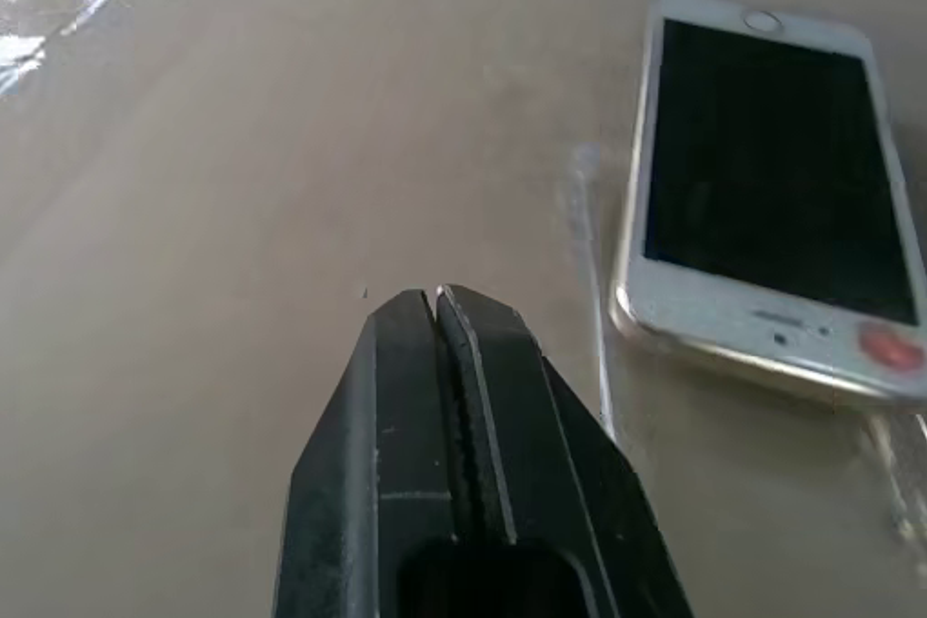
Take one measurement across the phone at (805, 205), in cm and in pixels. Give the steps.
Actual size ≈ 5.8 cm
Opposite edges: (630, 180), (912, 221)
Size in the image = sqrt((912 - 630)^2 + (221 - 180)^2) = 285 px
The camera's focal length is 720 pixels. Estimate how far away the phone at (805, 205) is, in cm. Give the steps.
Depth = focal length * actual size / size in the image = 720 * 5.8 / 285 = 14.7 cm
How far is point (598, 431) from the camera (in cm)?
6.7
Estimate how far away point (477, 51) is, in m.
0.19
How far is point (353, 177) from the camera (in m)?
0.16
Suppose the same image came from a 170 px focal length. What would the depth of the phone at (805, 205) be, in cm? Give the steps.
Depth = focal length * actual size / size in the image = 170 * 5.8 / 285 = 3.5 cm
